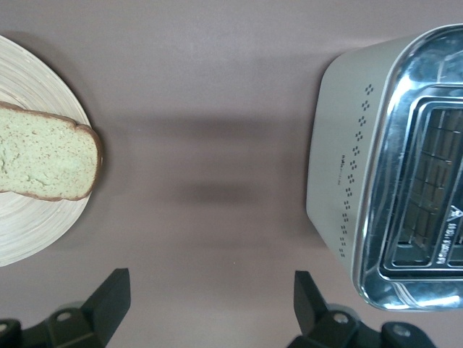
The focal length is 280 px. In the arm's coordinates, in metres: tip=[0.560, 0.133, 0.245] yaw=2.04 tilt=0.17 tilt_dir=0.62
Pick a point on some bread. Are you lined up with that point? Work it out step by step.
Bread: at (51, 155)
Where the gripper would land: (219, 168)
Offset right in the image ≈ -0.214 m
Offset up in the image ≈ 0.030 m
Image right, in the arm's axes = (cos(yaw), sin(yaw)) = (cos(2.04), sin(2.04)) = (-0.452, 0.892)
Image up, in the arm's axes = (-sin(yaw), cos(yaw)) = (-0.892, -0.452)
Move = offset right × image right + offset up × image up = -0.214 × (-0.452, 0.892) + 0.030 × (-0.892, -0.452) = (0.070, -0.204) m
Goal = tip + move = (0.560, 0.133) + (0.070, -0.204) = (0.630, -0.071) m
Length of the move = √(0.070² + (-0.204)²) = 0.216 m
Lined up (within 0.02 m)? 0.216 ≥ 0.02, so no
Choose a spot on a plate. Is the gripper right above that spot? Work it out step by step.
Plate: at (32, 222)
Where the gripper would land: (219, 168)
Offset right in the image ≈ -0.265 m
Offset up in the image ≈ -0.069 m
Image right, in the arm's axes = (cos(yaw), sin(yaw)) = (cos(2.04), sin(2.04)) = (-0.452, 0.892)
Image up, in the arm's axes = (-sin(yaw), cos(yaw)) = (-0.892, -0.452)
Move = offset right × image right + offset up × image up = -0.265 × (-0.452, 0.892) + (-0.069) × (-0.892, -0.452) = (0.181, -0.205) m
Goal = tip + move = (0.560, 0.133) + (0.181, -0.205) = (0.741, -0.072) m
Length of the move = √(0.181² + (-0.205)²) = 0.273 m
Lined up (within 0.02 m)? 0.273 ≥ 0.02, so no
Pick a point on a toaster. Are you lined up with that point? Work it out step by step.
Toaster: at (385, 181)
Where the gripper would land: (219, 168)
Offset right in the image ≈ 0.136 m
Offset up in the image ≈ 0.034 m (measured parallel to the ground, though from here the point appears below the landing spot)
Image right, in the arm's axes = (cos(yaw), sin(yaw)) = (cos(2.04), sin(2.04)) = (-0.452, 0.892)
Image up, in the arm's axes = (-sin(yaw), cos(yaw)) = (-0.892, -0.452)
Move = offset right × image right + offset up × image up = 0.136 × (-0.452, 0.892) + 0.034 × (-0.892, -0.452) = (-0.092, 0.106) m
Goal = tip + move = (0.560, 0.133) + (-0.092, 0.106) = (0.468, 0.239) m
Length of the move = √((-0.092)² + 0.106²) = 0.140 m
Lined up (within 0.02 m)? 0.140 ≥ 0.02, so no
